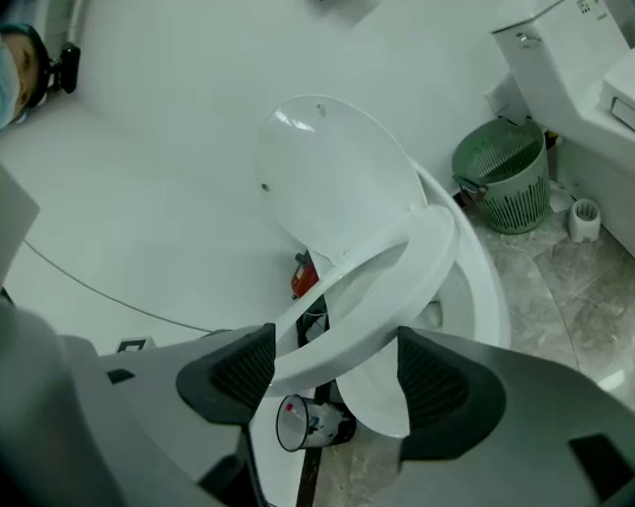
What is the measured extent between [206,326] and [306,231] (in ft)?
1.959

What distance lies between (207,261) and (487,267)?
0.989 m

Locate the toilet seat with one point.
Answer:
(388, 280)

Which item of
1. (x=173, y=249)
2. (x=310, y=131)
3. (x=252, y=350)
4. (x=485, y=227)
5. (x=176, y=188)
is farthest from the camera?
(x=176, y=188)

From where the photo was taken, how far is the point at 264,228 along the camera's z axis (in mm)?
1084

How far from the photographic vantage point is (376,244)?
42.0cm

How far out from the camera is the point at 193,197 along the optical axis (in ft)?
2.888

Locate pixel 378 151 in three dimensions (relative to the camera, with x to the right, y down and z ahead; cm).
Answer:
(12.3, -20.7, 31.7)

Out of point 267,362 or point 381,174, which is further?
point 381,174

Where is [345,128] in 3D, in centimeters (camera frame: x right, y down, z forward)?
(5.5, -25.5, 31.1)

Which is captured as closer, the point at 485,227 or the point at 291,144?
the point at 291,144

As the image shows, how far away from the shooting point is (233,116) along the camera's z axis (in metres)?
0.602

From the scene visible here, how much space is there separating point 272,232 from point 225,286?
44.1 centimetres

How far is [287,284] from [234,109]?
3.008 feet

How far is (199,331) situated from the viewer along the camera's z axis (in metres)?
0.645

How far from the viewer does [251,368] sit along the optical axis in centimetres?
7.1

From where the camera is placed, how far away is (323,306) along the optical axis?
741mm

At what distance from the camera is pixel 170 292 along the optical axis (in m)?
0.636
